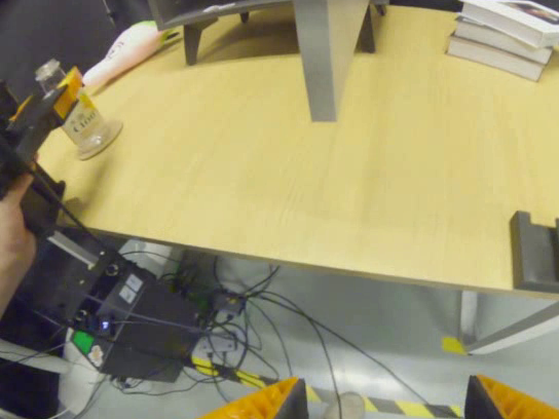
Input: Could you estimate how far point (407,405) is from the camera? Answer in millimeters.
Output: 671 mm
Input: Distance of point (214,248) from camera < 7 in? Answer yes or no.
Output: No
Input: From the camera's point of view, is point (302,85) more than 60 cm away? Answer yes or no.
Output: No
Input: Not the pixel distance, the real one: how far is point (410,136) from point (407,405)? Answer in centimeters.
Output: 78.5 cm
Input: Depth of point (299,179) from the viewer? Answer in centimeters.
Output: 28.5 cm
